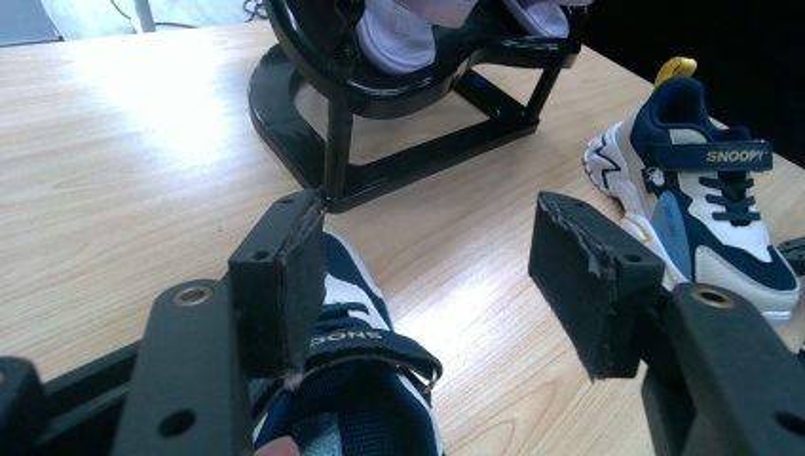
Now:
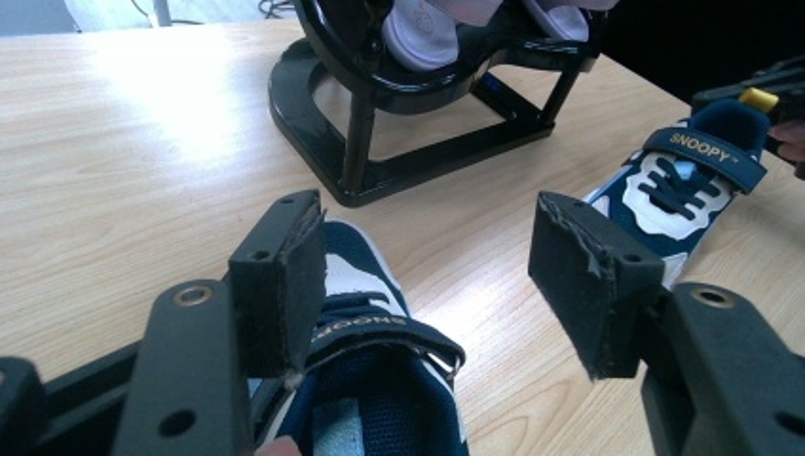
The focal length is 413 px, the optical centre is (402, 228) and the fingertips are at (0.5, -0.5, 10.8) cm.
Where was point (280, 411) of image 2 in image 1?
[257, 425]
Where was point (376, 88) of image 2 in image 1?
[352, 94]
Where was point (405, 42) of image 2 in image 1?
[380, 46]
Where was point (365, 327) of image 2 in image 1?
[339, 343]
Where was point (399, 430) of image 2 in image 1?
[379, 444]
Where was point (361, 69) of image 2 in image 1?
[336, 75]
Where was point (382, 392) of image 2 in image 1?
[361, 407]
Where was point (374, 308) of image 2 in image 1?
[354, 320]
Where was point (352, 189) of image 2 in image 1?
[333, 194]
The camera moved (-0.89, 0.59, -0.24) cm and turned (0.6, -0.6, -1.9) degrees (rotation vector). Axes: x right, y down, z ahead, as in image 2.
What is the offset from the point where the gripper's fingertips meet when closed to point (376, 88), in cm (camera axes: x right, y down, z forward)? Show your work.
Match in image 1: (352, 94)
Lens distortion: small
With the camera's turn undone = (352, 94) rotated by (-0.6, 0.6, 1.9) degrees = (361, 97)
Parallax in x = 361 - 376 = -15 px
Pixels from centre = 361 - 402 = -41 px
Depth = (focal length · move right - pixels from centre · move ahead) / parallax = (413 · (-0.89) - (-41) · (-0.24)) / (-15) = (-367.57 - 9.84) / (-15) = -377.41 / (-15) = 25.2 cm
Right of the camera = (x - centre x) · depth / focal length = (376 - 402) · 25.2 / 413 = -1.6 cm
Down from the camera = (y - centre y) · depth / focal length = (88 - 228) · 25.2 / 413 = -8.5 cm
From the fingertips = (right, down, depth) - fingertips = (-1.6, -8.5, 25.2) - (0.5, -0.5, 10.8) = (-2.1, -8.0, 14.4) cm
Between the fingers? no
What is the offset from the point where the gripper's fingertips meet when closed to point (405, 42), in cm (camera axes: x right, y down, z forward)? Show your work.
Match in image 1: (380, 46)
Lens distortion: small
With the camera's turn undone = (380, 46) rotated by (-0.6, 0.6, 1.9) degrees = (390, 51)
Parallax in x = 390 - 405 = -15 px
Pixels from centre = 390 - 402 = -12 px
Depth = (focal length · move right - pixels from centre · move ahead) / parallax = (413 · (-0.89) - (-12) · (-0.24)) / (-15) = (-367.57 - 2.88) / (-15) = -370.45 / (-15) = 24.7 cm
Right of the camera = (x - centre x) · depth / focal length = (405 - 402) · 24.7 / 413 = 0.2 cm
Down from the camera = (y - centre y) · depth / focal length = (42 - 228) · 24.7 / 413 = -11.1 cm
From the fingertips = (right, down, depth) - fingertips = (0.2, -11.1, 24.7) - (0.5, -0.5, 10.8) = (-0.3, -10.6, 13.9) cm
Between the fingers? no
